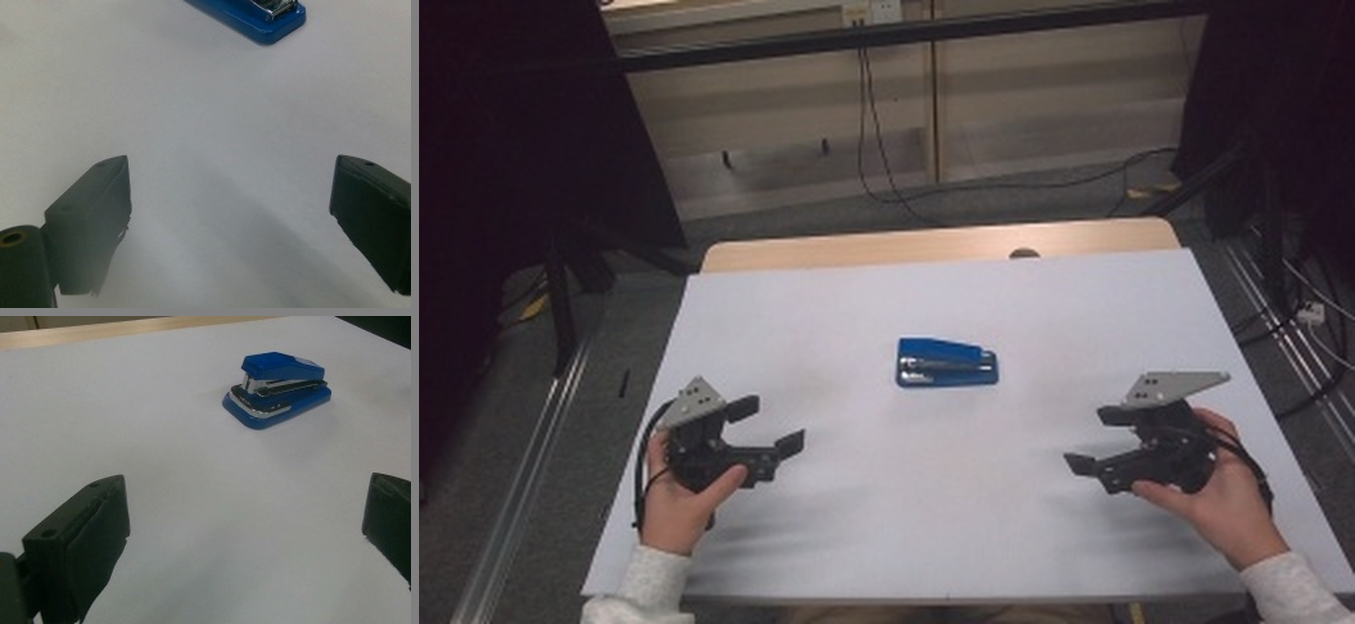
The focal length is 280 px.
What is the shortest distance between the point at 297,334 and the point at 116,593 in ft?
1.56

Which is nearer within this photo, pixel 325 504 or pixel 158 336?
pixel 325 504

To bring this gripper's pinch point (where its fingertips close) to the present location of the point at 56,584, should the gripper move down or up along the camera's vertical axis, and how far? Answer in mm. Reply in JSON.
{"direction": "down", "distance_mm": 19}

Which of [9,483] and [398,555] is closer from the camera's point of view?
[398,555]

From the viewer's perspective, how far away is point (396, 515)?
76 millimetres

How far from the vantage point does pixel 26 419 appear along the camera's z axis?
9.19 inches

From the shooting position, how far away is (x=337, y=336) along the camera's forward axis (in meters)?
0.48

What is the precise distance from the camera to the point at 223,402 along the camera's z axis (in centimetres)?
28.4

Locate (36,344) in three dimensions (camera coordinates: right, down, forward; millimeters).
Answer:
(-188, -140, 318)

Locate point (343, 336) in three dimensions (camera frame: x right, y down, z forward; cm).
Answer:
(25.0, -24.1, 49.0)

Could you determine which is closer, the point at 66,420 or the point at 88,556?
the point at 88,556

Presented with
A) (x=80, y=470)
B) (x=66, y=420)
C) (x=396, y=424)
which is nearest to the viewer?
(x=80, y=470)

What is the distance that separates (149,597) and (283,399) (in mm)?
220

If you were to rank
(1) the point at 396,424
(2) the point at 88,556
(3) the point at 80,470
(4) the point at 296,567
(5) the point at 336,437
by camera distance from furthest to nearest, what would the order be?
(1) the point at 396,424 > (5) the point at 336,437 > (3) the point at 80,470 > (4) the point at 296,567 > (2) the point at 88,556

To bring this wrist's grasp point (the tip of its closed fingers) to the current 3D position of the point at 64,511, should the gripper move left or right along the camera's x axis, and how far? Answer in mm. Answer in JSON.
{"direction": "left", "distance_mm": 51}

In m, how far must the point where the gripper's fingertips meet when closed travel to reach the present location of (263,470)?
0.12

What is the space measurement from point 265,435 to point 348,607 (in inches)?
6.14

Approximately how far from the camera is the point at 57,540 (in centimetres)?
6.2

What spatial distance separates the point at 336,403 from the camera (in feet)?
1.06

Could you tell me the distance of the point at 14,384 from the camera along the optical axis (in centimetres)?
26.3

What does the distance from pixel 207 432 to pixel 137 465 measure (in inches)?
2.86

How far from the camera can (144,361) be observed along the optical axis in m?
0.33

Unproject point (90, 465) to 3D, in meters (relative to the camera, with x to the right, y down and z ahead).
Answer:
(-0.084, -0.003, 0.209)

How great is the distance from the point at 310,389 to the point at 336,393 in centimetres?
5.6

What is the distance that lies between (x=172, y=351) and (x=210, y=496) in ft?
0.75

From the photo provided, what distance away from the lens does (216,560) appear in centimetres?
17.1

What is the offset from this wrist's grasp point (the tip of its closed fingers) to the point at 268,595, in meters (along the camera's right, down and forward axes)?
(0.022, 0.065, 0.047)
